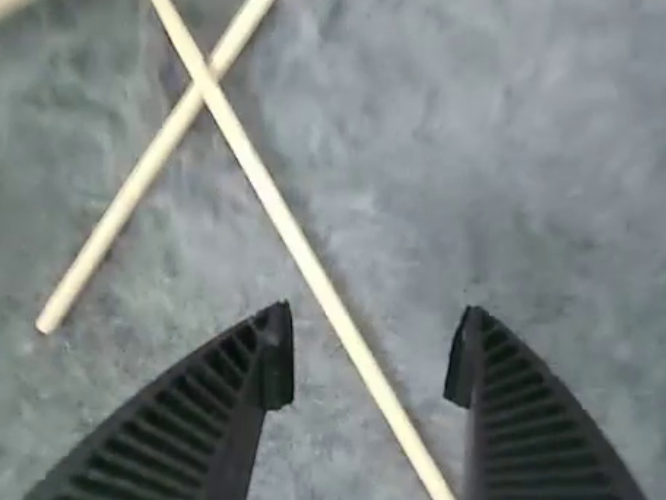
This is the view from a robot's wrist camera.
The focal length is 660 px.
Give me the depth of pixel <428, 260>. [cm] About 19.6 cm
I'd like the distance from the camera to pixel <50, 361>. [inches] About 7.8 in
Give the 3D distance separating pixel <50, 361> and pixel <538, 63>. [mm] About 170 mm
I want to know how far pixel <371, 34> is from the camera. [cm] About 19.4 cm
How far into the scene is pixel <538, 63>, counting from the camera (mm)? About 193 mm
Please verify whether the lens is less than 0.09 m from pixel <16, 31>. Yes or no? No
